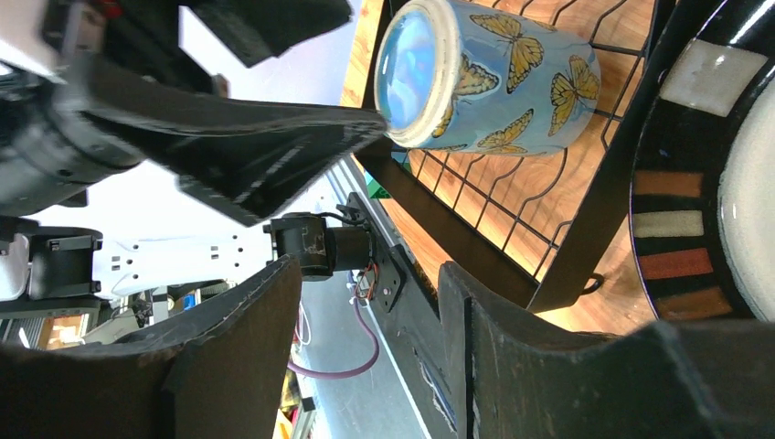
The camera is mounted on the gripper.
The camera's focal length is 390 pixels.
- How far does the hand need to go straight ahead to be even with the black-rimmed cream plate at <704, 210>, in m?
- 0.031 m
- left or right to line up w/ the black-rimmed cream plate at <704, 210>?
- right
